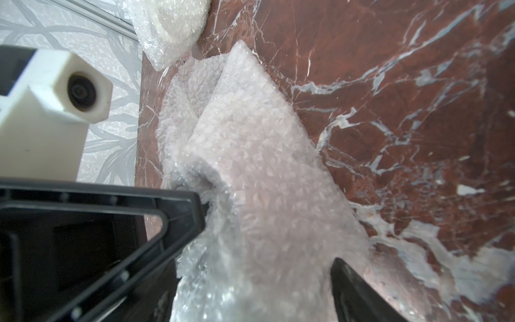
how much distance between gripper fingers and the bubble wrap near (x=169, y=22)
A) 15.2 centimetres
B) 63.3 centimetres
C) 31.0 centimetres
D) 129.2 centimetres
C
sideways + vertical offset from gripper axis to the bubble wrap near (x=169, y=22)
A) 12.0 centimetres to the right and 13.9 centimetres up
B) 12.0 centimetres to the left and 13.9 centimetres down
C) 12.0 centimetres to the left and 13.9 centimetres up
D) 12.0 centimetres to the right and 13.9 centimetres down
C
